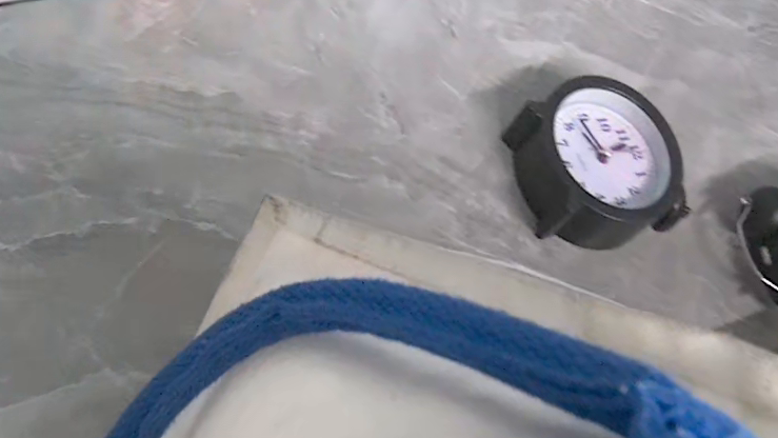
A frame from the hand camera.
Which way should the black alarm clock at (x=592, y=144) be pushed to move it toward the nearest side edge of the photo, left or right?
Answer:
right
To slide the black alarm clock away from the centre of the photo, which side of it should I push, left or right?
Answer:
left
